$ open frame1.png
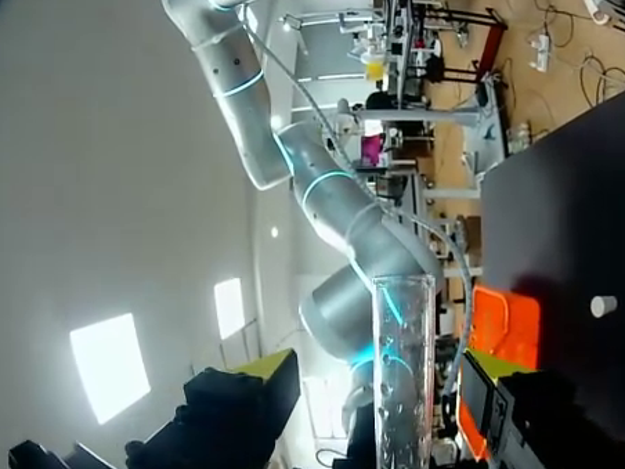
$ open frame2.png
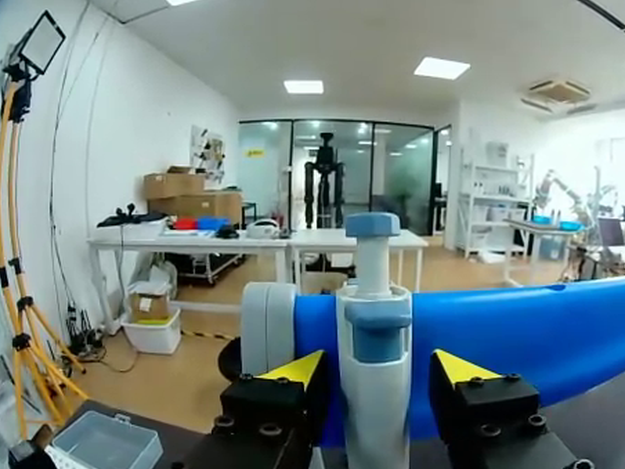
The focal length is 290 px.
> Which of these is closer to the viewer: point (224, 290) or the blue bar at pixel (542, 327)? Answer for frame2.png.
the blue bar at pixel (542, 327)
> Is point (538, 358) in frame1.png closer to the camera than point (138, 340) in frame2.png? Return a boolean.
true
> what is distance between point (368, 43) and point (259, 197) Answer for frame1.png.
286 cm
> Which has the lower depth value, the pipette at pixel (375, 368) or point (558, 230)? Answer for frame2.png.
the pipette at pixel (375, 368)
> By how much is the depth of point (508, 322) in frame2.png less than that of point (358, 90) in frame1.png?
502 cm
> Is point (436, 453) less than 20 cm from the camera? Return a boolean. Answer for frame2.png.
false
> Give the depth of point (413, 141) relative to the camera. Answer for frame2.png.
536 cm
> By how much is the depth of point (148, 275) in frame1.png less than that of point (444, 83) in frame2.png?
152 cm
